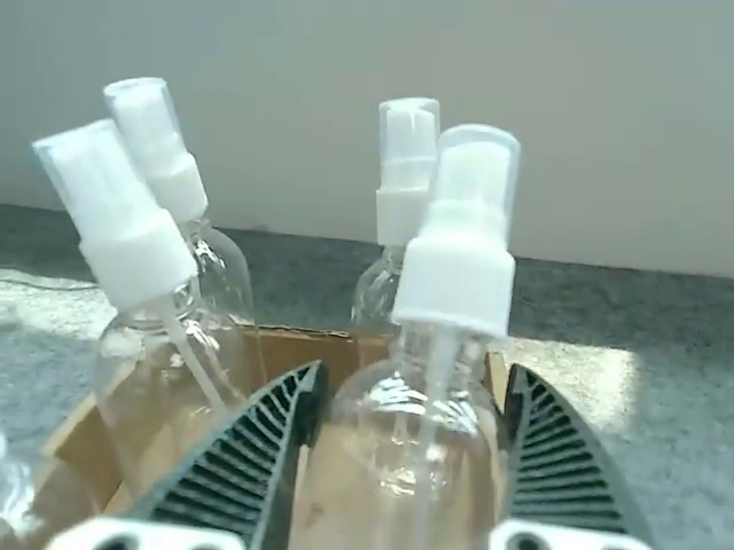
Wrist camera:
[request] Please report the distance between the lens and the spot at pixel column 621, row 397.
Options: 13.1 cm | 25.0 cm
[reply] 25.0 cm
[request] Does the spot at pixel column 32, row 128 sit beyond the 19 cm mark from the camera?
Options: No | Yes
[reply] Yes
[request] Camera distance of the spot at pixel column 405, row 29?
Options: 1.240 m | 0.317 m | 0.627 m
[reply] 0.317 m
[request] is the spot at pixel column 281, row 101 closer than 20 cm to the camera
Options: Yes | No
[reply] No
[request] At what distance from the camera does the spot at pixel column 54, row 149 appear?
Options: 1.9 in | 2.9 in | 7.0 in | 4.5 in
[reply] 4.5 in
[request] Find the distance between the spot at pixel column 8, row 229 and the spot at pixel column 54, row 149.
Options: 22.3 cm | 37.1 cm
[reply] 37.1 cm
